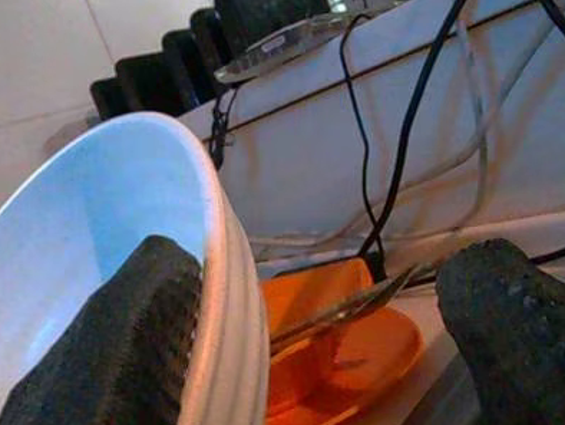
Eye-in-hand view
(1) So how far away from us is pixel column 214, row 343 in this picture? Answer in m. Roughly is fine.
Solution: 0.09 meters.
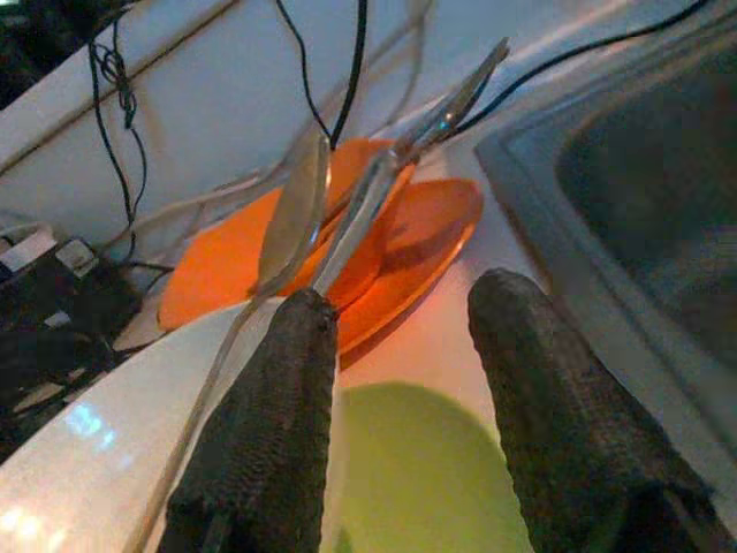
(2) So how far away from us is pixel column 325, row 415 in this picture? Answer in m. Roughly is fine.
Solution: 0.08 meters.
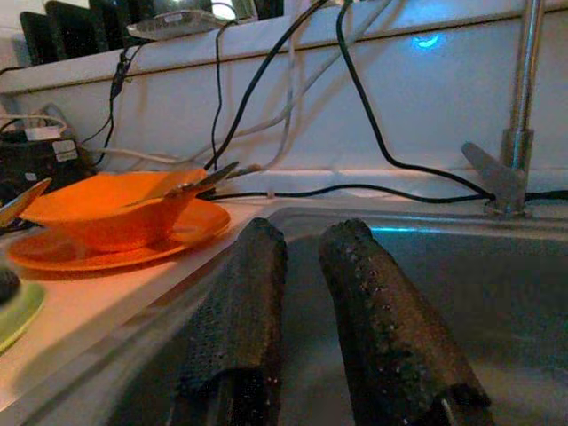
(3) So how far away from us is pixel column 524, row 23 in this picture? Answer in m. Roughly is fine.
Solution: 0.32 meters.
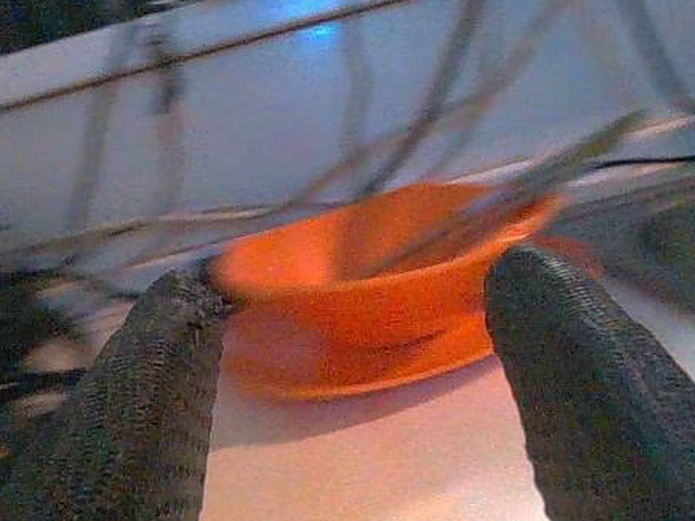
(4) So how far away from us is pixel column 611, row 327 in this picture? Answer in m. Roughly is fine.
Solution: 0.07 meters.
